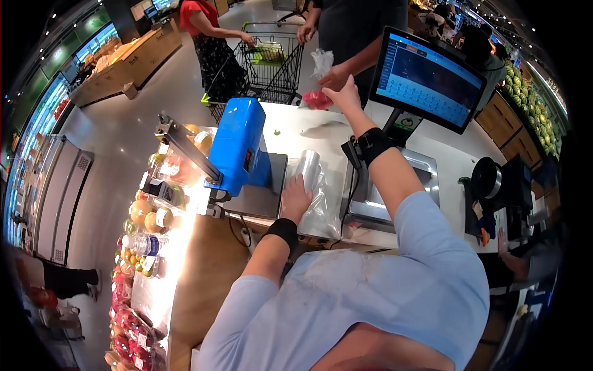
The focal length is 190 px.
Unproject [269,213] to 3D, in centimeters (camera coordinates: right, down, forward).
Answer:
(-5.5, 10.8, 63.7)

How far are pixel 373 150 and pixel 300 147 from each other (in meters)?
0.471

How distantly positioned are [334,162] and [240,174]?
478 mm

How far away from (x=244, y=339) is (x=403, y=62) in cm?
199.8

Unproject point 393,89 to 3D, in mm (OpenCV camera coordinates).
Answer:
(312, -267, 440)

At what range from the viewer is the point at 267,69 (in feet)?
4.952

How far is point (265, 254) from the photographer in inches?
15.43

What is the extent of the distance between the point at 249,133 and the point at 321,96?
0.445 m

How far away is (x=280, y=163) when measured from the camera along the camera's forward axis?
715mm

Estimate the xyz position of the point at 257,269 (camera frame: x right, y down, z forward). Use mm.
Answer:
(-56, 177, 355)

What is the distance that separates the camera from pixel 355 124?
415 millimetres

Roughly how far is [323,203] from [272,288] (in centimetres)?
42.3

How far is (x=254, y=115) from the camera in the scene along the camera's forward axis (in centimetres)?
44.5

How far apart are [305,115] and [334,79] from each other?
239 millimetres

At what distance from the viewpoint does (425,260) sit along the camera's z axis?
193 mm

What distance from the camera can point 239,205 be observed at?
0.667 meters

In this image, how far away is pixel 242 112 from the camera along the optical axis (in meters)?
0.420

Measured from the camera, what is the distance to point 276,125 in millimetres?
850
